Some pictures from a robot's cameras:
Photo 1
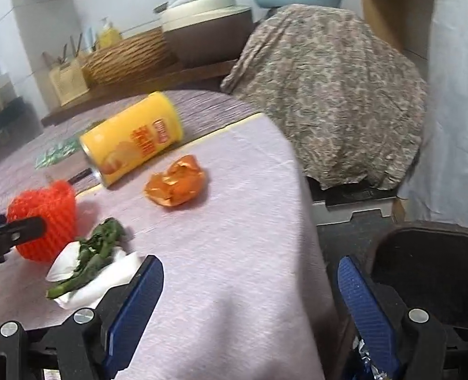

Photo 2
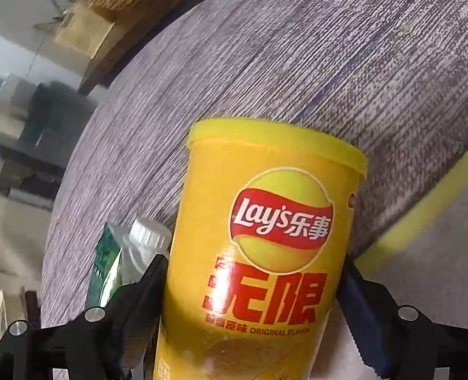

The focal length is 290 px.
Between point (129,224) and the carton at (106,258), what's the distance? 96 millimetres
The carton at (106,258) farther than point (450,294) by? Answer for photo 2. 82 millimetres
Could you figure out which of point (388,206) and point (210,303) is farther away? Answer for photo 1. point (388,206)
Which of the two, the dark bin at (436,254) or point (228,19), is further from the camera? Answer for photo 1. point (228,19)
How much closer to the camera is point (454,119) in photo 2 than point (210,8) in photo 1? 537 millimetres
